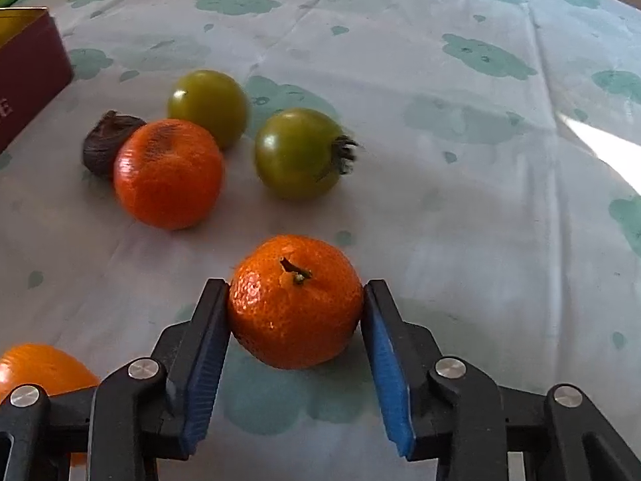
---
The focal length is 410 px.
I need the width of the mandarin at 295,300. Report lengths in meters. 0.036 m
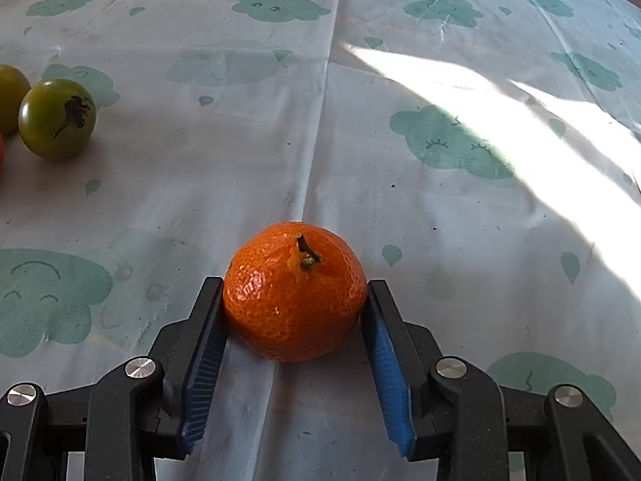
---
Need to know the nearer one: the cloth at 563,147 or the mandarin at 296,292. The mandarin
